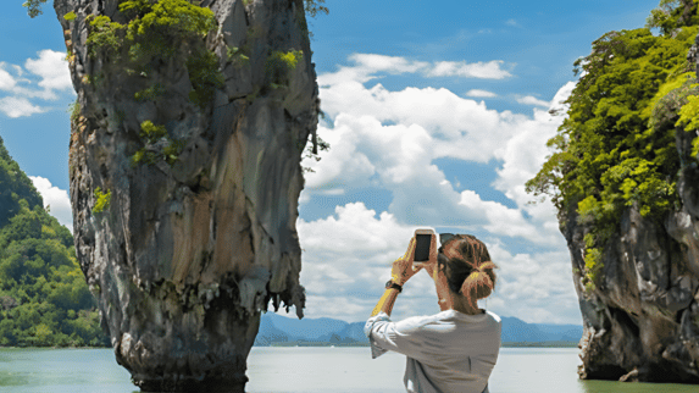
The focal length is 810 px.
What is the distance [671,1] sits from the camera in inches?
1252

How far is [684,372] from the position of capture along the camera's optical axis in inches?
1115

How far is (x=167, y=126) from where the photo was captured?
23.8 metres

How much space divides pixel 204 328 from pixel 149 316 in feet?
5.58

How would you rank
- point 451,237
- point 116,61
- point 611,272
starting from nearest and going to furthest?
point 451,237
point 116,61
point 611,272

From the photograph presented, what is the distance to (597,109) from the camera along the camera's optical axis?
28529 mm

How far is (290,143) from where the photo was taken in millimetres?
25763

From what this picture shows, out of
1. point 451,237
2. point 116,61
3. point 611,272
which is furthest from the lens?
point 611,272

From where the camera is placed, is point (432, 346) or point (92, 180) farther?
point (92, 180)

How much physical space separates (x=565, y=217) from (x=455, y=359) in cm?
2925

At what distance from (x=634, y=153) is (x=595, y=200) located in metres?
2.17

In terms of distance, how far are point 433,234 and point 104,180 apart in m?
22.8

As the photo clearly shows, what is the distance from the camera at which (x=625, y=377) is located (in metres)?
30.1

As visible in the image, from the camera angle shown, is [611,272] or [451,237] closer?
[451,237]

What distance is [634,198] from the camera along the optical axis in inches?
1049

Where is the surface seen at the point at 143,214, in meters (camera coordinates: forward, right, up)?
(23.53, -6.03, -0.51)

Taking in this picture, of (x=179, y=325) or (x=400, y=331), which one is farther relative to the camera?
(x=179, y=325)

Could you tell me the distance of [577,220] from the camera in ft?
98.8

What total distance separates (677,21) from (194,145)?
19262mm

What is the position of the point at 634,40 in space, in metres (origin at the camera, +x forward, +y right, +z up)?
(30.02, 10.46, 5.72)

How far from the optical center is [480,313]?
3.08m

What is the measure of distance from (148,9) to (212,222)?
259 inches

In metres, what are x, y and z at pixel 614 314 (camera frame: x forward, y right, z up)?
(30.13, 9.69, -4.32)
